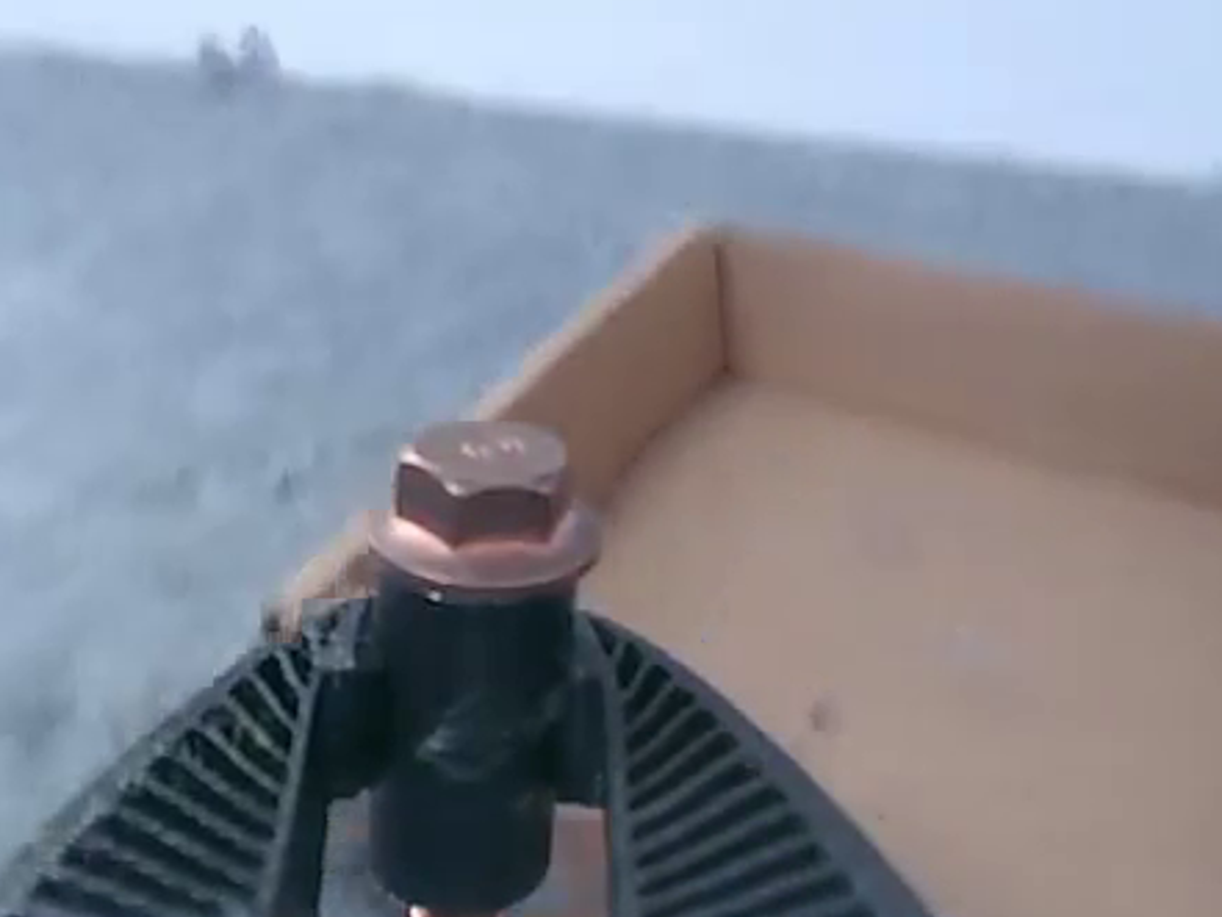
- Let's figure out how wide the copper-coloured bolt at pixel x=489, y=522 is. Use inches. Just the number.
= 0.7
- Given the box and the copper-coloured bolt at pixel x=489, y=522, return the one farther from the camera.
= box
